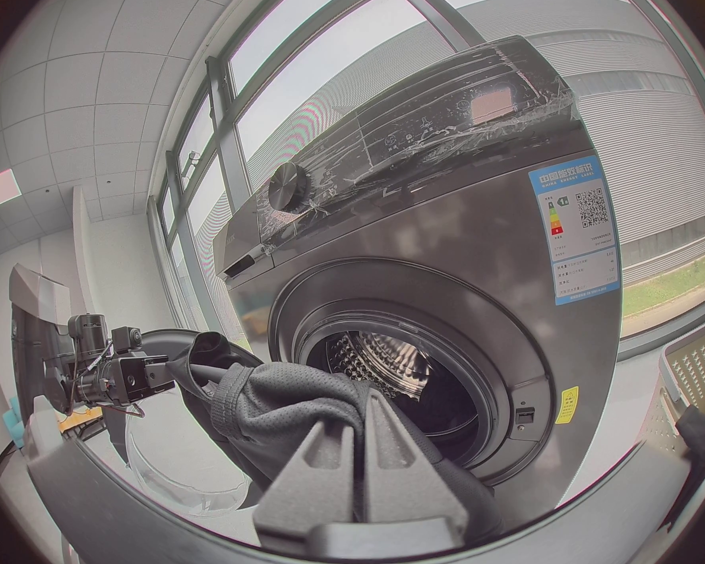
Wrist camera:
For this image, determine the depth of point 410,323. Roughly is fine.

approximately 21 cm

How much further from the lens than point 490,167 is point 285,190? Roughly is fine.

approximately 9 cm

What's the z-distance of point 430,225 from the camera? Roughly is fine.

approximately 16 cm

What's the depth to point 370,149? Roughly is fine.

approximately 17 cm

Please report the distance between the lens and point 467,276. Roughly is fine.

approximately 16 cm

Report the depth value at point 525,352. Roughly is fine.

approximately 15 cm

